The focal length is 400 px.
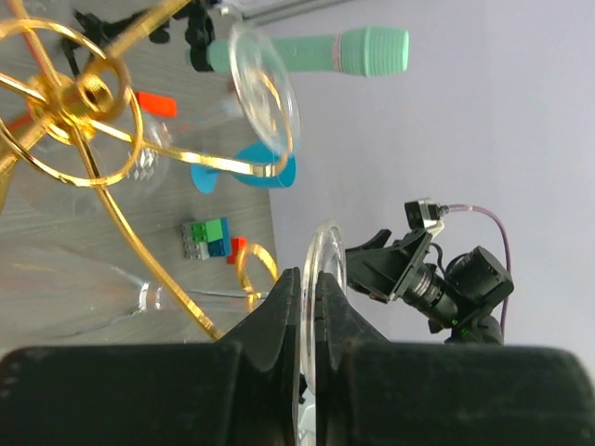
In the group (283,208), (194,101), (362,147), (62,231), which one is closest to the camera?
(62,231)

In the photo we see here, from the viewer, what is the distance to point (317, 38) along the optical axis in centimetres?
39.1

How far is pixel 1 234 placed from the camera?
41.8 cm

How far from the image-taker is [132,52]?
0.60m

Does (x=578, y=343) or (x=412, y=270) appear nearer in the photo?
(x=412, y=270)

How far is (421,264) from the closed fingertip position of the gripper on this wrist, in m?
0.41

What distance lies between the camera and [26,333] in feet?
1.42

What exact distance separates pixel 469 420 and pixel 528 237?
0.88m

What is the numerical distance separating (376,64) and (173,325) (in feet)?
1.59

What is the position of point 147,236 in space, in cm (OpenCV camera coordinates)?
(-22.0, 2.0, 60.0)

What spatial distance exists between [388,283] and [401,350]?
481 millimetres

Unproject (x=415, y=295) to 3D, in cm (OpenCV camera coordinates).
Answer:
(15.6, 9.5, 52.6)

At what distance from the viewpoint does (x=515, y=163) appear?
77.4 centimetres

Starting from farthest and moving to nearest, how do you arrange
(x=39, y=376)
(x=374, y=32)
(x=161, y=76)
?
(x=161, y=76) > (x=374, y=32) > (x=39, y=376)

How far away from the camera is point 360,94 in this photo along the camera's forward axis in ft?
2.88

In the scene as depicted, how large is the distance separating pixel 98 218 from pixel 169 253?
0.453 feet

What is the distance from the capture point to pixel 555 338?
790mm

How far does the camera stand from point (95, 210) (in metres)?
0.52

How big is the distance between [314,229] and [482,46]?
520 mm

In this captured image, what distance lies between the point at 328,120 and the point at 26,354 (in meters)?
0.92

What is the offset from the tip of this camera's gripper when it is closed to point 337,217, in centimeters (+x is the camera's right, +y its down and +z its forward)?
(9.1, -3.1, 78.7)

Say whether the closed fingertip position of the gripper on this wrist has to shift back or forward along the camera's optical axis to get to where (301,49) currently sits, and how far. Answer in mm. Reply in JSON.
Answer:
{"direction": "forward", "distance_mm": 245}

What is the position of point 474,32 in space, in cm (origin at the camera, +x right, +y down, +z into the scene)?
(34.8, -37.5, 77.1)

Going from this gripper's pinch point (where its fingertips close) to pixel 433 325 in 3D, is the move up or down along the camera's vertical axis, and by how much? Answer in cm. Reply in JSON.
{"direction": "down", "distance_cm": 12.7}

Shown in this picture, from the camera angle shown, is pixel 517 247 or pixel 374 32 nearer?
pixel 374 32

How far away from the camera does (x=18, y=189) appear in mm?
436

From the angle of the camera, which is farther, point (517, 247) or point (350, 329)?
point (517, 247)
